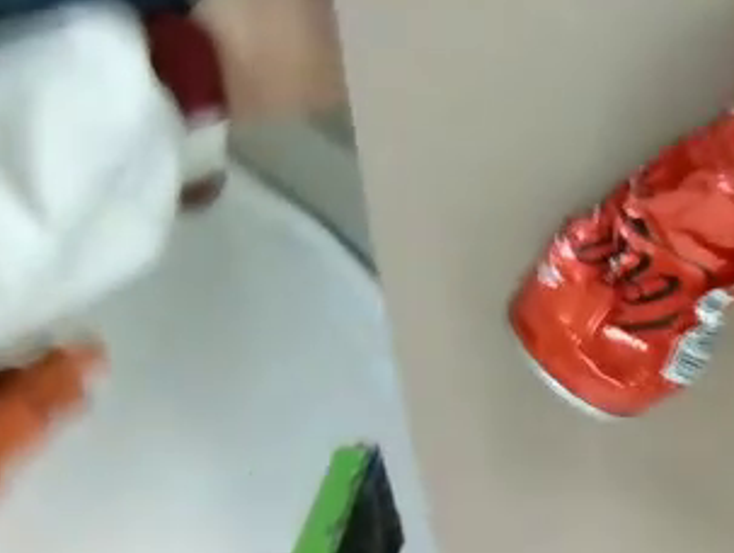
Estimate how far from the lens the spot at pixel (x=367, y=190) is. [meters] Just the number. 0.29
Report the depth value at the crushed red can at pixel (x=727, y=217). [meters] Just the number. 0.19
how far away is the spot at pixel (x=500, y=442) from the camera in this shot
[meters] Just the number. 0.31
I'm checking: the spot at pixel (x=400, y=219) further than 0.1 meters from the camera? Yes.
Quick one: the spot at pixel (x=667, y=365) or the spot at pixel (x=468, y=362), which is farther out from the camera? spot at pixel (x=468, y=362)
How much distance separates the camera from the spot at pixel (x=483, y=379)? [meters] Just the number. 0.30
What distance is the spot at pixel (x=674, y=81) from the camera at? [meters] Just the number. 0.22
